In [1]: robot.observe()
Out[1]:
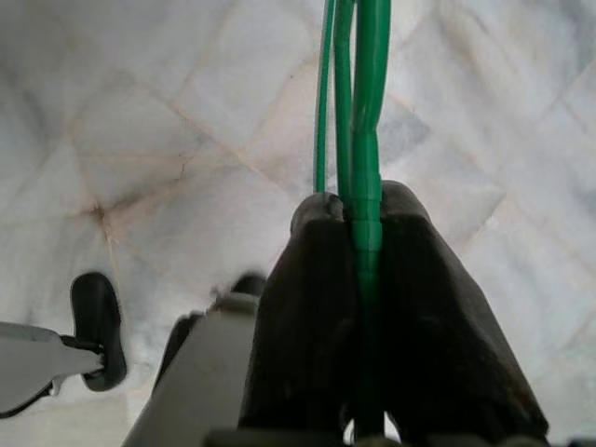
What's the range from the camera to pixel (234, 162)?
63cm
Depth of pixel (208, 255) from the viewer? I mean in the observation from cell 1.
63cm
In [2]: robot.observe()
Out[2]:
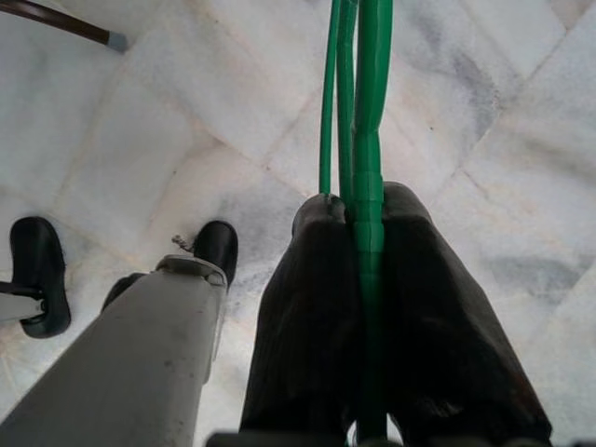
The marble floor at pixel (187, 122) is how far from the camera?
60cm
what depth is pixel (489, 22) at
64cm
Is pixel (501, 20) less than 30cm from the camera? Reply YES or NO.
NO
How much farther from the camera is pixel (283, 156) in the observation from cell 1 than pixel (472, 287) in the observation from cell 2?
58cm
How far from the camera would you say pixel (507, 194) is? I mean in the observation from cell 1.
67cm
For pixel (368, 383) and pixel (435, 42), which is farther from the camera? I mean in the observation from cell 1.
pixel (435, 42)
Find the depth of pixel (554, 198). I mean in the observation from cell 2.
68cm
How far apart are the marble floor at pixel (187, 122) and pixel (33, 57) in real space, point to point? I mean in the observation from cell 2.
24cm
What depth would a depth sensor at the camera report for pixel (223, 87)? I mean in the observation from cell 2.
60cm
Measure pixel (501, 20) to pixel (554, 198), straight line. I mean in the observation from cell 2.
33cm
